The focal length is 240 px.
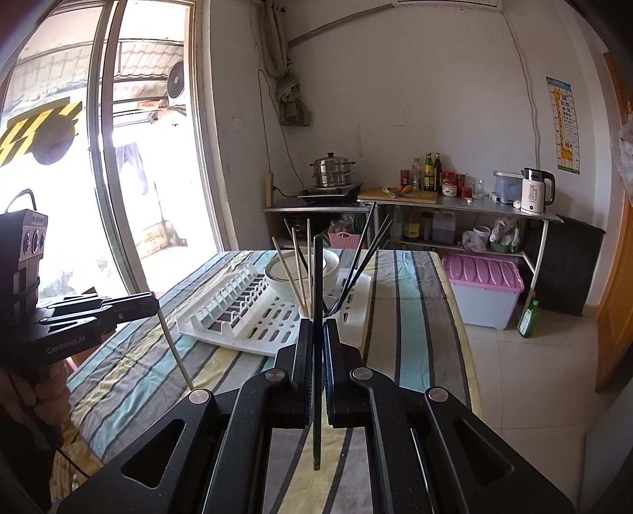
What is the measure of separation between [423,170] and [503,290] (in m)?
0.91

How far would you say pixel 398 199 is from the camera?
1188 mm

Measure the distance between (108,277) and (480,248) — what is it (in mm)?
2107

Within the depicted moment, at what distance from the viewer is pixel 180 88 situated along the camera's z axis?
1.61m

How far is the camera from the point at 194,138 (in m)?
1.19

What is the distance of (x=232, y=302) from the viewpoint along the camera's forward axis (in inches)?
20.82

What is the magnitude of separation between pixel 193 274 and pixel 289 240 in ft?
3.40

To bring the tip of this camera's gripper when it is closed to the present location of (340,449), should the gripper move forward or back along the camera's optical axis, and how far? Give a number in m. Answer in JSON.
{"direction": "forward", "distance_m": 0.091}

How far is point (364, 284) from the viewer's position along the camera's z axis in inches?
20.40

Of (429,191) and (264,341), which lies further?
(429,191)

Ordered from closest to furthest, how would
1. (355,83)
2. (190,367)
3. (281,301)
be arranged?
(190,367)
(281,301)
(355,83)

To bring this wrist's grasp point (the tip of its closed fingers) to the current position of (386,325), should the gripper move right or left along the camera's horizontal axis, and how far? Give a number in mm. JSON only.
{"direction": "right", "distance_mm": 127}

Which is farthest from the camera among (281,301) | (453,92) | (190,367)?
(453,92)

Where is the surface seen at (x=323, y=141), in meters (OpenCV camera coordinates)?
(0.063, -0.932, 1.673)

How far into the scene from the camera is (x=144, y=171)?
87.33 inches

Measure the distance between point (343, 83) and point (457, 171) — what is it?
101.3cm

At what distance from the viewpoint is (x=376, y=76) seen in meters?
1.28

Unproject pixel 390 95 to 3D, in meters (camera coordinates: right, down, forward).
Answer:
(0.516, -1.162, 1.308)

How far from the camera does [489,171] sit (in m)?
1.20

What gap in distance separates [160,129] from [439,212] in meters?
3.28

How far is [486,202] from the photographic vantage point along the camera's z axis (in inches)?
43.80

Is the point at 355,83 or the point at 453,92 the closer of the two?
the point at 453,92

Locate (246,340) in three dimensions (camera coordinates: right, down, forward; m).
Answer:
(-0.119, 0.132, 0.403)

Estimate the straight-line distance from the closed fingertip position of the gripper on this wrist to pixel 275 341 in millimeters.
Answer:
292

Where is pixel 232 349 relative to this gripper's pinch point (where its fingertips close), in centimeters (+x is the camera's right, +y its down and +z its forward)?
(-14.7, 11.3, 26.7)

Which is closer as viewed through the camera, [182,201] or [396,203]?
[396,203]

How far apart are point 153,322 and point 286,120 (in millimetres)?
1675
